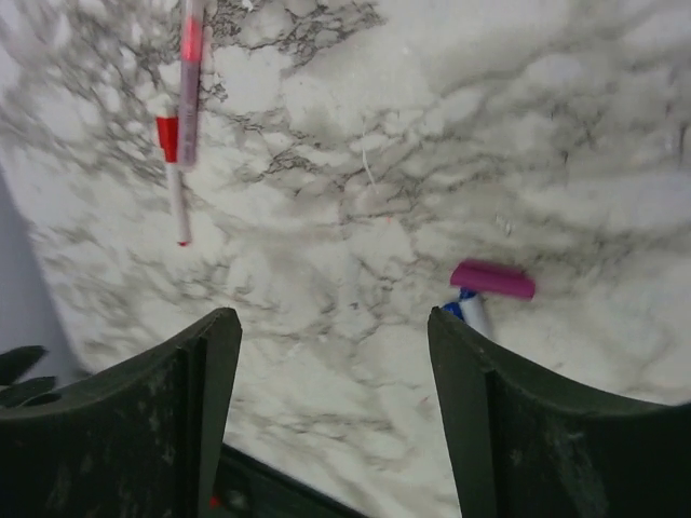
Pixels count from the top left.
how far till the fingertips are even with the pink pen cap at column 478, row 275
[cm] Roughly is fine. Digits only.
5
Looking at the image, is the pink pen cap at column 478, row 275 situated on the gripper's left or right?
right
